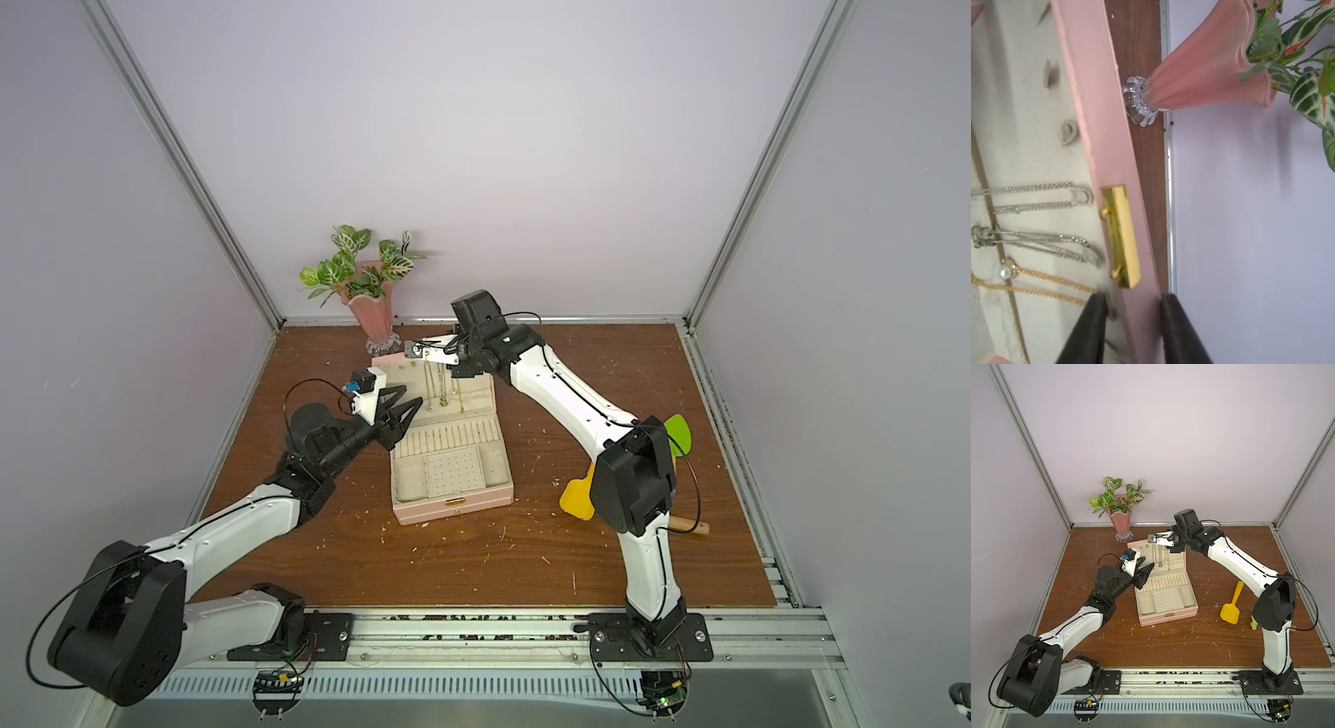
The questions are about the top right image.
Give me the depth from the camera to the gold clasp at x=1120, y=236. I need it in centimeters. 7.2
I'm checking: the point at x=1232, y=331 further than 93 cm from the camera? no
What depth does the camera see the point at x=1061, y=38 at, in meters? 0.067
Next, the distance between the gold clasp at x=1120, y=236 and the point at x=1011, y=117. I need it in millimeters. 83
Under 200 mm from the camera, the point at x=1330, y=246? no
